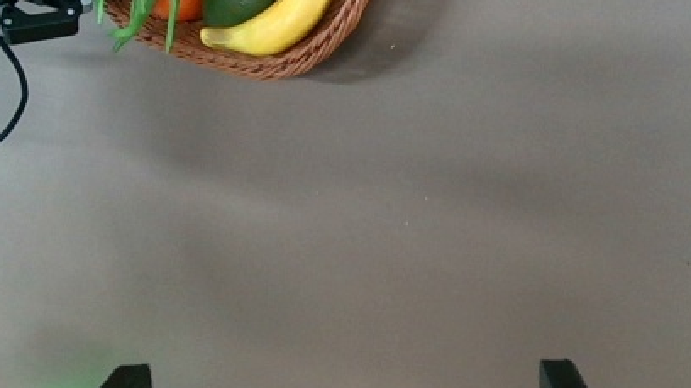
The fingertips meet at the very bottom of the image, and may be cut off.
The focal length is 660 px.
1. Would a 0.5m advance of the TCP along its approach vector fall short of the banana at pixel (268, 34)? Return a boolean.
false
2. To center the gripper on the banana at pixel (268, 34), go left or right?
left
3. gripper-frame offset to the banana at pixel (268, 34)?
0.084m to the left; 0.097m up; 0.383m forward
